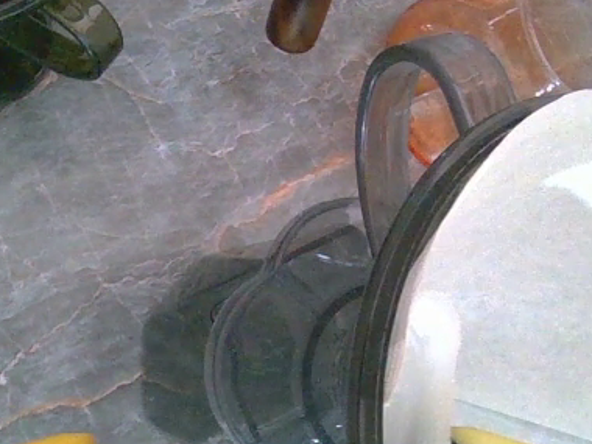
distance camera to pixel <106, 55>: 18 centimeters
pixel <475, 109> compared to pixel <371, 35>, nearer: pixel <475, 109>
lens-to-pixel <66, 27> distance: 17 centimeters
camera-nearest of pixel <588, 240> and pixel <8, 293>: pixel <588, 240>
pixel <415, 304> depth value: 8 centimeters
